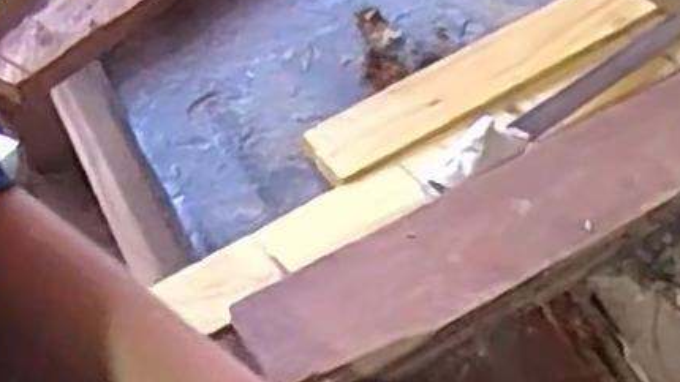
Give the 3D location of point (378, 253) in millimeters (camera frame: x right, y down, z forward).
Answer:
(20, 34, 556)

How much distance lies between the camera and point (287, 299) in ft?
1.74

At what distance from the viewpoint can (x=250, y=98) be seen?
686 millimetres

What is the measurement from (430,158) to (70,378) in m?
0.28

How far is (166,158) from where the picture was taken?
65.0 centimetres

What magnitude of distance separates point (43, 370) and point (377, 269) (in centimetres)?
20.6

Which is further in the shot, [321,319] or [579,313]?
[579,313]

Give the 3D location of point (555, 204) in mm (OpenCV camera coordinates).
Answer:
(117, 7, 568)

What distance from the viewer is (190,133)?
0.67 meters

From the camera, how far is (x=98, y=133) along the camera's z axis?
788 millimetres

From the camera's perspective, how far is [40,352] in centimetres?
38.8

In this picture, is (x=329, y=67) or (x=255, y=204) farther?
(x=329, y=67)

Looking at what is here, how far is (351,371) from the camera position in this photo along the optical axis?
19.99 inches

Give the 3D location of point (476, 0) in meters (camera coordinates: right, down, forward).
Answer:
(0.099, -0.139, 0.744)

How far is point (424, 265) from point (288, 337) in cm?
8.3

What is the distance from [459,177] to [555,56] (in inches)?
5.82

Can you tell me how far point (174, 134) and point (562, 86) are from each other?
25.3cm

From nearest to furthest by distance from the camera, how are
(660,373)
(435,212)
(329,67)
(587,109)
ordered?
(435,212) < (587,109) < (329,67) < (660,373)

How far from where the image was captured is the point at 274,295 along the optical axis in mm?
531

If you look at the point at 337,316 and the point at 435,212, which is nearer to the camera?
the point at 337,316

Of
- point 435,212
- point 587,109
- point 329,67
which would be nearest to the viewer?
point 435,212

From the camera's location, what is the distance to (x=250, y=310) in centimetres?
52.5

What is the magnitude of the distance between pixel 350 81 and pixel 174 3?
0.512 ft
